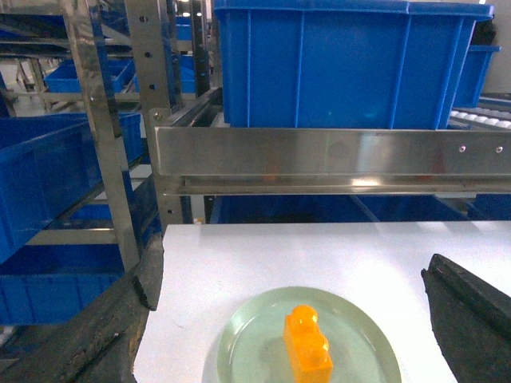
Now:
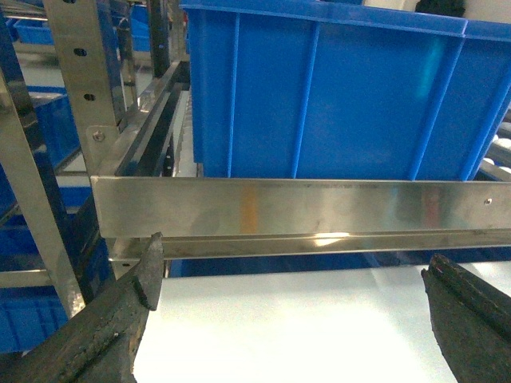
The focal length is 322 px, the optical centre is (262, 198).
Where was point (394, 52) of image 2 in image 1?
[360, 29]
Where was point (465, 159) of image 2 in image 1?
[433, 111]
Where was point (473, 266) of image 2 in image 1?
[472, 223]
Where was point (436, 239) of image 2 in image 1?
[422, 185]
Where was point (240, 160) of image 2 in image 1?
[256, 115]
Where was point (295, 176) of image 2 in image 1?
[297, 127]
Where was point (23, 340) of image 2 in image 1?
hidden
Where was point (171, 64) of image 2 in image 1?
[211, 88]
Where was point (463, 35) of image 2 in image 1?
[407, 12]
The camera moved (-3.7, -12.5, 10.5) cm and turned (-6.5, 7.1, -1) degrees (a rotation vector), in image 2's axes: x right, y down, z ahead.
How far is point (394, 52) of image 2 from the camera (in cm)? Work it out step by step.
In image 1: (360, 29)
Lens distortion: small
Without the rotation = (360, 29) rotated by (6.5, -7.1, 1) degrees = (326, -13)
Parallax in x = 326 - 394 = -68 px
Pixels from centre = 326 - 262 = 64 px
Depth = (focal length * move right - pixels from centre * move ahead) / parallax = (322 * (-3.7) - 64 * 10.5) / (-68) = (-1191.4 - 672) / (-68) = -1863.4 / (-68) = 27.4 cm
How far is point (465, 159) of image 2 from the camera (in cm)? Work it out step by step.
In image 1: (433, 111)
Lens distortion: small
Without the rotation = (433, 111) rotated by (6.5, -7.1, 1) degrees = (392, 79)
Parallax in y = 79 - 159 = -80 px
Pixels from centre = 79 - 198 = -119 px
Depth = (focal length * move down - pixels from centre * move ahead) / parallax = (322 * (-12.5) - (-119) * 10.5) / (-80) = (-4025 - (-1249.5)) / (-80) = -2775.5 / (-80) = 34.7 cm
